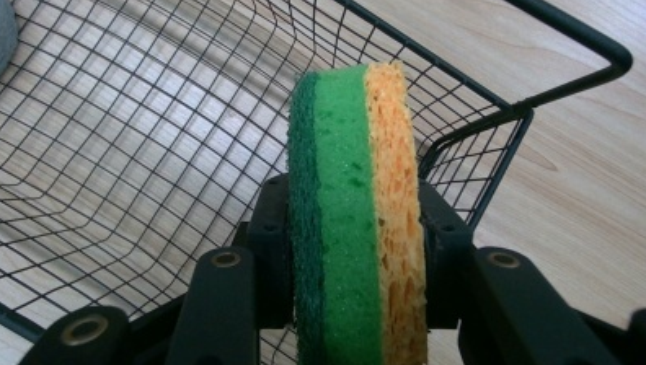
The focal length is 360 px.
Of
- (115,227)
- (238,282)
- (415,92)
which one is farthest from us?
(415,92)

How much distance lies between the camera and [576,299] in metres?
0.201

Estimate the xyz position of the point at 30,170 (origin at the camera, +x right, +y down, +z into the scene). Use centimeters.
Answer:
(-15.1, -0.6, 17.7)

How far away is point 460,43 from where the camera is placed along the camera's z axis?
211 mm

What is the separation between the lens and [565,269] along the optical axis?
20.2 cm

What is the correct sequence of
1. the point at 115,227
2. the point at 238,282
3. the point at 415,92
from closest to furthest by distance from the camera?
the point at 238,282, the point at 115,227, the point at 415,92

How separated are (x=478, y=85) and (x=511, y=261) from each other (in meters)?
0.078

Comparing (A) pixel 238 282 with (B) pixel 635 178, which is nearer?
(A) pixel 238 282

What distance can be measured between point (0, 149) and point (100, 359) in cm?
19.2

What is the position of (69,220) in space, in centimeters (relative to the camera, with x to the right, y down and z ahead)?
(-13.1, 2.0, 17.8)

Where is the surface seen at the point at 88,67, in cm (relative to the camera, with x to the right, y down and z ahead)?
(-12.7, -6.2, 18.7)

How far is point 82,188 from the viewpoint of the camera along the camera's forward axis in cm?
18.0

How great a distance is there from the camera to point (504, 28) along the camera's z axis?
0.703ft

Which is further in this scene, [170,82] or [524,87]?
[524,87]

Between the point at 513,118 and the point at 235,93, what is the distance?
0.443 feet

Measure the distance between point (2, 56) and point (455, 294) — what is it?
0.765ft

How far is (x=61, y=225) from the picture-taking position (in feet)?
0.583

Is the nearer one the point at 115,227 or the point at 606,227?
the point at 115,227

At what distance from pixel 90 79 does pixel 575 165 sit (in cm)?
27.8

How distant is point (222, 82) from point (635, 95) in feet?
0.807

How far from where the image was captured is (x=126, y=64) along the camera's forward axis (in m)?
0.189

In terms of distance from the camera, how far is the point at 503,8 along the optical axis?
0.707 ft

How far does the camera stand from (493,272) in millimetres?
67
